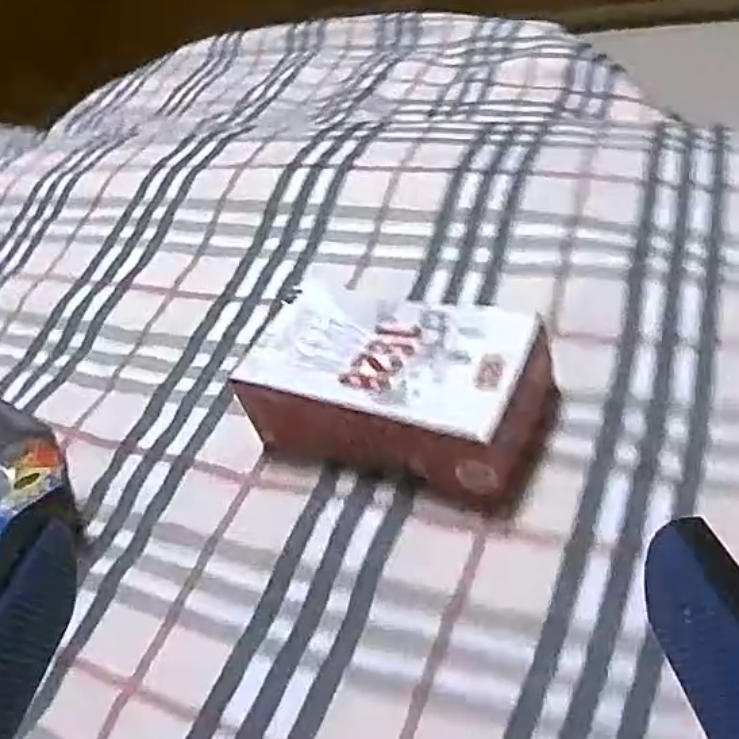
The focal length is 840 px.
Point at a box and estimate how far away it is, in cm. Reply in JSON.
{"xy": [430, 391], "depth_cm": 22.2}
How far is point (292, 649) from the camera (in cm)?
20.6
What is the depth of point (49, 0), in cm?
135.6
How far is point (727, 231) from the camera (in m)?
0.272
